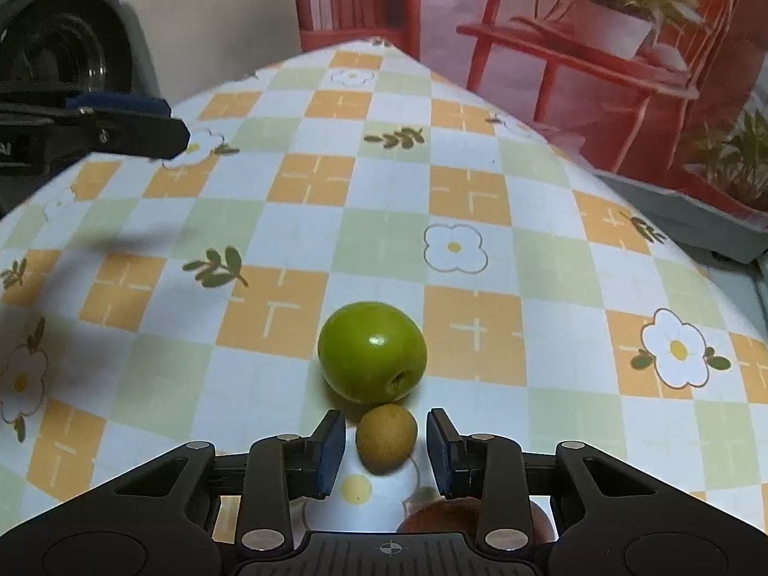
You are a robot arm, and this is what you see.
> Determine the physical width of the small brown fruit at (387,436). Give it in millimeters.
27 millimeters
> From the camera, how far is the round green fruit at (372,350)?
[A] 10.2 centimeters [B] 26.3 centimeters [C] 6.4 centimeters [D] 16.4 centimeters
[D]
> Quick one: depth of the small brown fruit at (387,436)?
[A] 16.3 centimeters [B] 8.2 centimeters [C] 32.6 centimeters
[A]
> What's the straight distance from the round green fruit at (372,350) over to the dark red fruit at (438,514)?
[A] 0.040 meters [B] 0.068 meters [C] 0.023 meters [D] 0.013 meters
[B]
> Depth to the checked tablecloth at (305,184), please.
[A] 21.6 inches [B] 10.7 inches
[B]
